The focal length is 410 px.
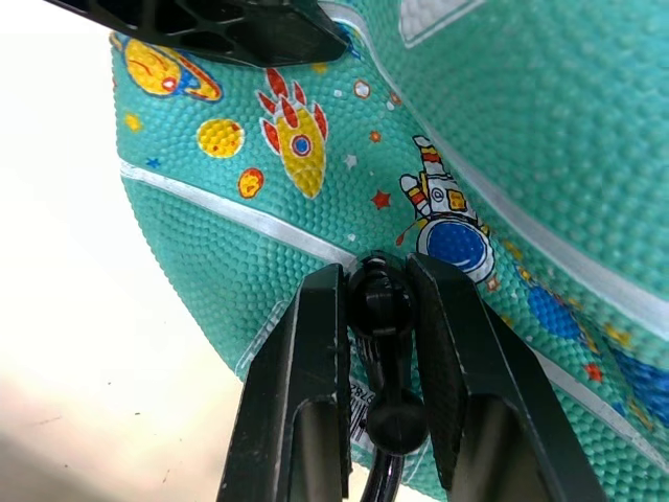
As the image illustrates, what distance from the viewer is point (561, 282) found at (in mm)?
69

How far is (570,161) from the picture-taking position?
0.061 metres

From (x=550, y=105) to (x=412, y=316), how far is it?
0.051 m

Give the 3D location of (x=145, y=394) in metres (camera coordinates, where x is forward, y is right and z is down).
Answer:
(0.158, -0.073, 0.057)

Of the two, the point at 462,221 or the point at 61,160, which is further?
the point at 61,160

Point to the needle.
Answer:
(383, 304)

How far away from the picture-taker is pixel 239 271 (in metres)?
0.107

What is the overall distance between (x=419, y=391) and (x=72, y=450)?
132mm

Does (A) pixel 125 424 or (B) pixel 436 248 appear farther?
(A) pixel 125 424

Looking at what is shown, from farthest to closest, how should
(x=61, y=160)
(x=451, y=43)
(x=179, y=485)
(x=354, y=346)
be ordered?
(x=61, y=160) → (x=179, y=485) → (x=354, y=346) → (x=451, y=43)

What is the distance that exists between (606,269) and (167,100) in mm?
106

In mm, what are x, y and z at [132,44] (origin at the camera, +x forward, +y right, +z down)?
(105, -52, -53)

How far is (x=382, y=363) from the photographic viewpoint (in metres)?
0.093

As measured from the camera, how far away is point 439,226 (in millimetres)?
106

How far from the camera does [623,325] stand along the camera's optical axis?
65mm

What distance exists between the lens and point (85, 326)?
162mm

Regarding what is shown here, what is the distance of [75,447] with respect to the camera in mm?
149

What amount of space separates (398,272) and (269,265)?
3.4 centimetres
